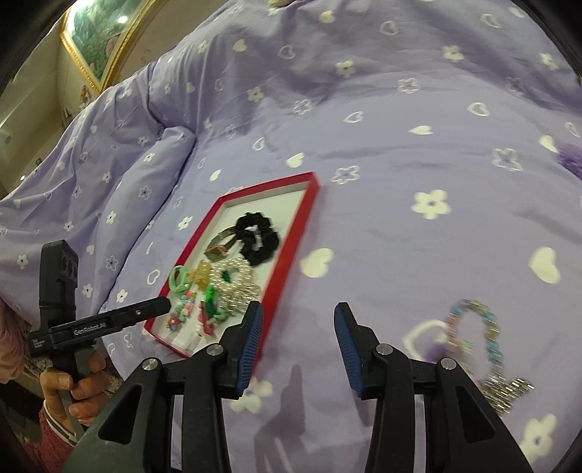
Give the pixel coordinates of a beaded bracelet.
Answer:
(473, 335)

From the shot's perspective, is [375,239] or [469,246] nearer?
[469,246]

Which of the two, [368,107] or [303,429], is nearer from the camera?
[303,429]

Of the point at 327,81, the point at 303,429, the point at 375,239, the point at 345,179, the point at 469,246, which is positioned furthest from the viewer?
the point at 327,81

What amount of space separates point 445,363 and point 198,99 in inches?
31.74

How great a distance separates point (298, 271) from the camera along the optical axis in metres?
0.24

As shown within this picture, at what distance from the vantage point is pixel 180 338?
0.842ft

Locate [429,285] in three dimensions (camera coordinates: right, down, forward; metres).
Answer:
(0.114, 0.031, 0.165)

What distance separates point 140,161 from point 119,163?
0.485ft

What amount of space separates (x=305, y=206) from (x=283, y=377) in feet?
0.67

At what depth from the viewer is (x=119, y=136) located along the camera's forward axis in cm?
62.2

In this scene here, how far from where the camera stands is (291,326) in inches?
7.93

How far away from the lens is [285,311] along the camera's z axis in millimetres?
215

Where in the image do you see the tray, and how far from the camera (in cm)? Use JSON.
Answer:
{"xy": [291, 237], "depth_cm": 25.5}

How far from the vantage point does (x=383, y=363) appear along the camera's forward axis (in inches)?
2.78

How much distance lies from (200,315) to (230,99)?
1.857ft

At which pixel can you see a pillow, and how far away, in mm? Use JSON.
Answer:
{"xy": [138, 175], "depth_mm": 579}

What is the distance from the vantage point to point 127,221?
546 mm

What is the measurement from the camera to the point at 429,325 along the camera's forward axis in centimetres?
14.5

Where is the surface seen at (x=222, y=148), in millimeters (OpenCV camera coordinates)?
(-217, -296, 586)
